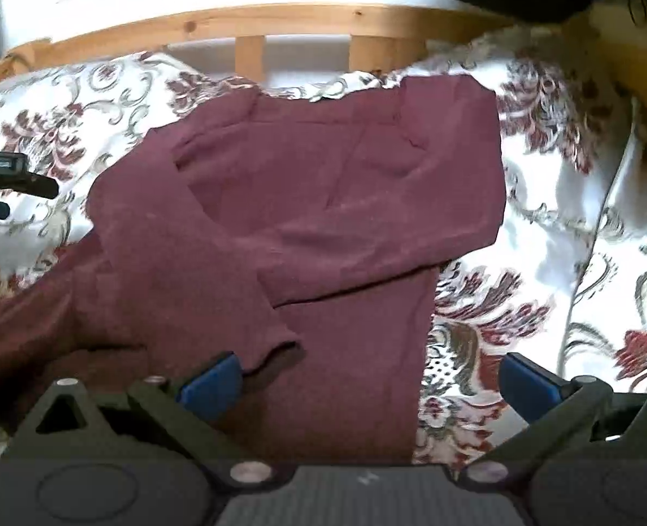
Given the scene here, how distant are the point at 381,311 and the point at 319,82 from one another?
0.485 metres

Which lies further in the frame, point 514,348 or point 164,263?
point 164,263

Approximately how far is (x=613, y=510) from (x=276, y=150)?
0.418 m

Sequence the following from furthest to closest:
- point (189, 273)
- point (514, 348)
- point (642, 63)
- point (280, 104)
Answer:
1. point (280, 104)
2. point (642, 63)
3. point (189, 273)
4. point (514, 348)

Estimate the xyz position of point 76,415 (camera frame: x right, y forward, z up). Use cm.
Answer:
(-5.7, 7.5, -3.4)

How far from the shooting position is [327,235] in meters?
0.320

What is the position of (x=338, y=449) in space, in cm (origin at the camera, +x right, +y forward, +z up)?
(0.5, 17.8, -8.9)

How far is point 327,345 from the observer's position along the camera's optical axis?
23.9cm

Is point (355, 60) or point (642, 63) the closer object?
point (642, 63)

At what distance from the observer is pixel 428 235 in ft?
0.954

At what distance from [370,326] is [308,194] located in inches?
6.69

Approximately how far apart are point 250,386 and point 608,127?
420mm

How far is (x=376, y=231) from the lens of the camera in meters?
0.318

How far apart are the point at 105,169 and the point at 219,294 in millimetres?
281

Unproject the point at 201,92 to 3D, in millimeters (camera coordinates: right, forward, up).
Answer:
(-201, 586, 269)

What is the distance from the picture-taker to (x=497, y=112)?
35.3 cm

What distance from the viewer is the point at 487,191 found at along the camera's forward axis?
29.9 cm

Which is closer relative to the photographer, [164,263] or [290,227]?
[164,263]

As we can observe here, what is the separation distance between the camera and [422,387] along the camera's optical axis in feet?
0.694

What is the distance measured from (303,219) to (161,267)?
12.6cm

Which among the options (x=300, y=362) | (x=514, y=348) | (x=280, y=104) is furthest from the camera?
(x=280, y=104)

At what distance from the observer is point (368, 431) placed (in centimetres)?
18.5

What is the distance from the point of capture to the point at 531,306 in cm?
21.0
